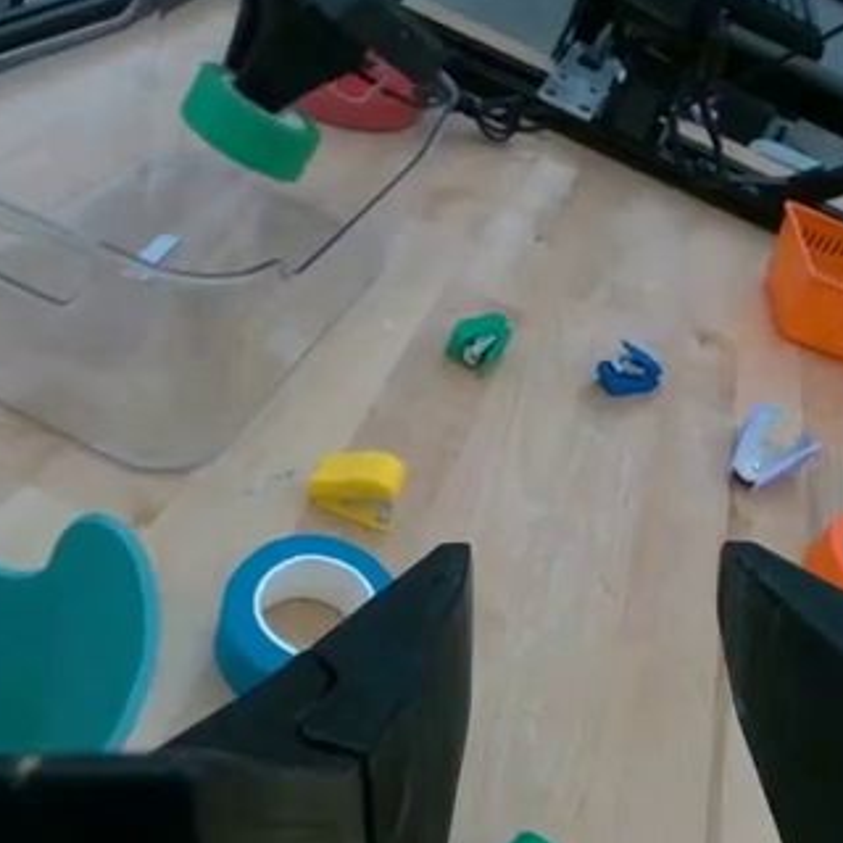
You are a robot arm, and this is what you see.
**gripper aperture needed for the small yellow stapler at (356, 480)?**
Roughly 36 mm

**Not the pixel distance, the real one: how far is the blue tape roll at (322, 570) from the small yellow stapler at (356, 480)?**
Roughly 47 mm

